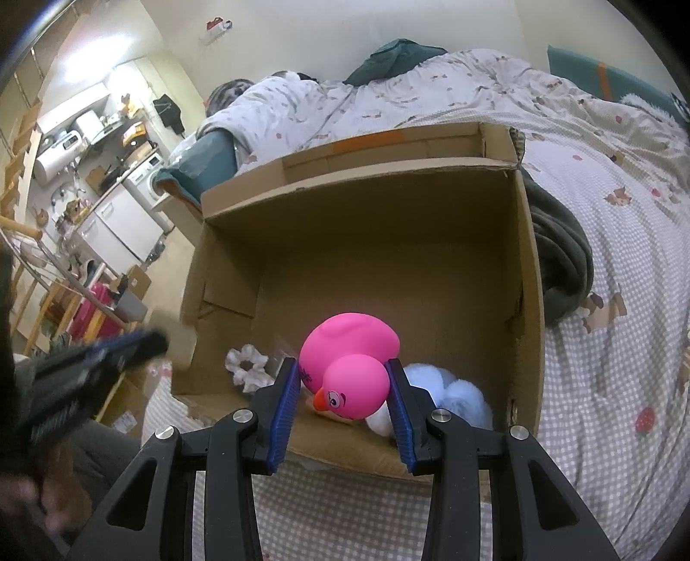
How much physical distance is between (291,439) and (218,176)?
64.6cm

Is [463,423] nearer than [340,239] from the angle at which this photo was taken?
Yes

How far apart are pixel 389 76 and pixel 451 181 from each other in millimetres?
1336

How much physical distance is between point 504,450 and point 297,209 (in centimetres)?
21.7

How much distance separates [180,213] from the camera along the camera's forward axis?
83.3 cm

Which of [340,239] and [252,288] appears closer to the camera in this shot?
[340,239]

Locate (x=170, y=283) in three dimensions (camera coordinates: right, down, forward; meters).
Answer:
(-1.274, -0.113, 1.657)

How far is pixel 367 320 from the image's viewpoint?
119mm

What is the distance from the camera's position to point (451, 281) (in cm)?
22.7

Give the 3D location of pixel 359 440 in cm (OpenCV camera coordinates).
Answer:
(1.2, 10.2, 17.3)

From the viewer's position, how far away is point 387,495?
0.167 metres

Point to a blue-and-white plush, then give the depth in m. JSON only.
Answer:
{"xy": [448, 396], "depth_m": 0.140}

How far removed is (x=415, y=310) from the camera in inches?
9.21

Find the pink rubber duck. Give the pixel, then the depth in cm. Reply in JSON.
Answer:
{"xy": [350, 370], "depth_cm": 9.9}

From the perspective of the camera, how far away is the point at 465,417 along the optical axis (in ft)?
0.447

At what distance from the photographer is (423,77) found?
800 millimetres

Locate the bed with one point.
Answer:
(604, 207)

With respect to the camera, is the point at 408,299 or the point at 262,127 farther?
the point at 262,127

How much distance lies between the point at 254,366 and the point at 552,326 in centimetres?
30.6

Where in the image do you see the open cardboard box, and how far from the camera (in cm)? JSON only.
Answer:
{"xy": [528, 276], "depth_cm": 12.5}

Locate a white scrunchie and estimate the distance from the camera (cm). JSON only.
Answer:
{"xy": [246, 367], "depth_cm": 26.5}

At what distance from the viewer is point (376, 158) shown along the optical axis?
31.4cm
